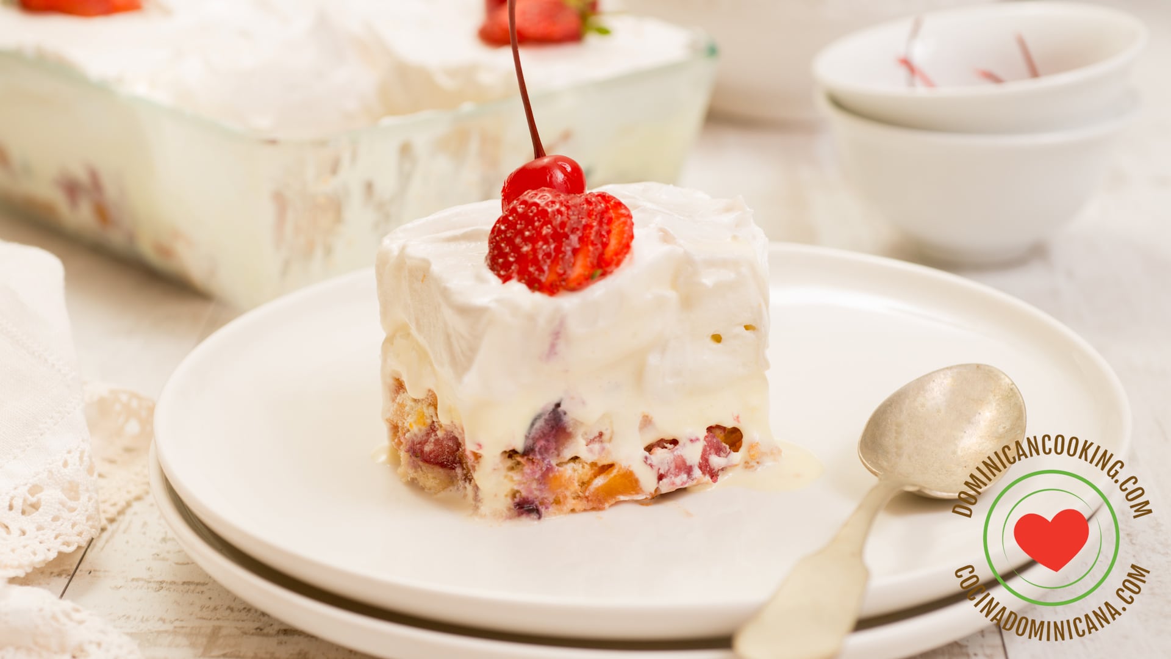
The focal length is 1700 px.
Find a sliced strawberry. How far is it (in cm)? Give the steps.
Location: (560, 239)
Edge pixels: (488, 251), (632, 227)
Apparent span = sqrt((632 - 488)**2 + (251 - 227)**2) = 146 px
Real span ~ 3.0 cm
Distance from the camera = focal length * real span / apparent span = 1700 * 3.0 / 146 = 34.9 cm
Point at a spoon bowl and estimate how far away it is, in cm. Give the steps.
Location: (941, 432)
Edge pixels: (865, 467), (1019, 390)
Apparent span = sqrt((1019 - 865)**2 + (467 - 390)**2) = 172 px
Real span ~ 3.7 cm
Distance from the camera = focal length * real span / apparent span = 1700 * 3.7 / 172 = 36.6 cm
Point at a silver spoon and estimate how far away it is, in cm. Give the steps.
Location: (901, 462)
Edge pixels: (765, 657), (992, 368)
Apparent span = sqrt((992 - 765)**2 + (657 - 368)**2) = 367 px
Real span ~ 7.7 cm
Distance from the camera = focal length * real span / apparent span = 1700 * 7.7 / 367 = 35.7 cm
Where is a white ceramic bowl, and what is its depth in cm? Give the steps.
Location: (976, 180)
Edge pixels: (849, 180), (1099, 179)
Apparent span = sqrt((1099 - 849)**2 + (180 - 179)**2) = 250 px
Real span ~ 7.4 cm
Distance from the camera = focal length * real span / apparent span = 1700 * 7.4 / 250 = 50.3 cm
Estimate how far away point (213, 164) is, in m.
0.47
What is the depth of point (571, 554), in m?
0.34
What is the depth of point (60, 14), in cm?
54.9
